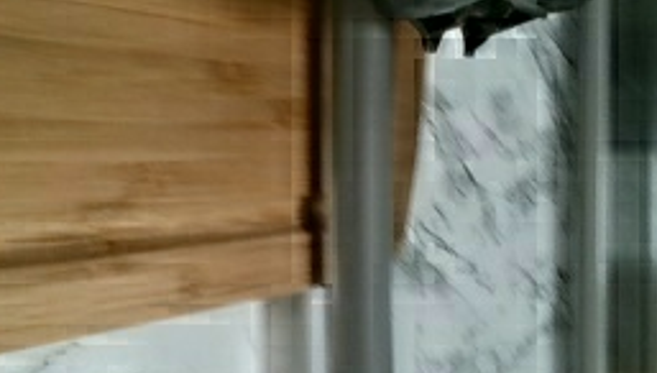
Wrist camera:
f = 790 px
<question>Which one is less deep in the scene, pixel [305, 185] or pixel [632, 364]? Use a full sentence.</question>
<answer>Depth-wise, of pixel [305, 185] and pixel [632, 364], the nearer is pixel [305, 185].</answer>
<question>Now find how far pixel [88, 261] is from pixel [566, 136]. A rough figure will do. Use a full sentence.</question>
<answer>The straight-line distance between pixel [566, 136] and pixel [88, 261] is 0.25 metres.</answer>
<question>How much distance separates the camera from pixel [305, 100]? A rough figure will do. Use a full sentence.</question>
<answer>Pixel [305, 100] appears at a camera distance of 0.19 metres.</answer>
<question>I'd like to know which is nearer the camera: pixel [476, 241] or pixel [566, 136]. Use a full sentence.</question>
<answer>In this photo, of pixel [476, 241] and pixel [566, 136], the one closer to the camera is pixel [476, 241].</answer>
